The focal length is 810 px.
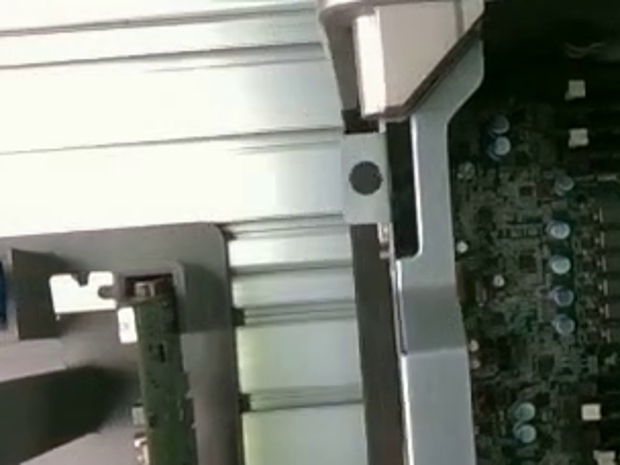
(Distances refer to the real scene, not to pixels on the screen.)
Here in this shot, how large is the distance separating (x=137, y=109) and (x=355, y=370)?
0.16 metres

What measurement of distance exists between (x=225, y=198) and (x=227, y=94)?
0.05m

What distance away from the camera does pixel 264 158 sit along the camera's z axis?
377 millimetres

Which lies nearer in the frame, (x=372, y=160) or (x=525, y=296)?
(x=372, y=160)

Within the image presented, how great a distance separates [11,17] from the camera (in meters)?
0.40

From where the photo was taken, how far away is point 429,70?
208 mm

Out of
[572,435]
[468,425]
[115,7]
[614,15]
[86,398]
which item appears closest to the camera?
[468,425]

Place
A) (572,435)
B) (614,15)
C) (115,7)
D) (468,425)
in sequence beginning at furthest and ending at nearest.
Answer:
(115,7) → (572,435) → (614,15) → (468,425)

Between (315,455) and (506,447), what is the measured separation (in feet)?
0.29

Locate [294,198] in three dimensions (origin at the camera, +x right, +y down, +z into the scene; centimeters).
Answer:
(-0.6, -1.5, 37.4)

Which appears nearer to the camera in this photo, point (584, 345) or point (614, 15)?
point (614, 15)

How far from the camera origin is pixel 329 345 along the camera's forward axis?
368mm

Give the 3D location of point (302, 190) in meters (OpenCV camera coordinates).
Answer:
(-0.002, -0.018, 0.374)

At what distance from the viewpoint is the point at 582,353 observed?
34.0 centimetres

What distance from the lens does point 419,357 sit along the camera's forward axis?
7.84 inches

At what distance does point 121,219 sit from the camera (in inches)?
15.07

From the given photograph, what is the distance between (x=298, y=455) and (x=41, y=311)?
130 mm

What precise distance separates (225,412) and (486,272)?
0.14 m

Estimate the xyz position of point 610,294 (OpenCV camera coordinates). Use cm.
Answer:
(13.0, 2.7, 33.4)

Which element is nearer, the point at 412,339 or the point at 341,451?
the point at 412,339

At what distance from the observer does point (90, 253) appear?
380 millimetres

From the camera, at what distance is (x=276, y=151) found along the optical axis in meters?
0.38

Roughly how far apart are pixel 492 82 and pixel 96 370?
21.9 centimetres
